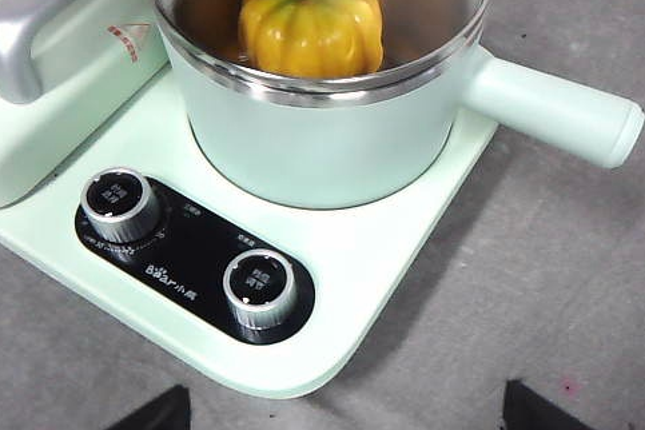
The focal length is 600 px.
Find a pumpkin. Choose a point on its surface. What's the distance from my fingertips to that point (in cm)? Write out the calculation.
Where the fingertips would meet: pixel (349, 403), depth ≈ 12.3 cm
Pumpkin: pixel (309, 18), depth ≈ 31.4 cm
Forward = object depth − fingertip depth = 31.4 − 12.3 = 19.1 cm
Right of the fingertips ≈ -1.9 cm
Down from the fingertips ≈ -15.5 cm
Distance = √(forward² + right² + down²) = √(19.1² + (-1.9)² + (-15.5)²) = 24.7 cm
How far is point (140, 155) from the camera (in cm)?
33.1
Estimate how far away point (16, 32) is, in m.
0.28
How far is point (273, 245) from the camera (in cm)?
30.8
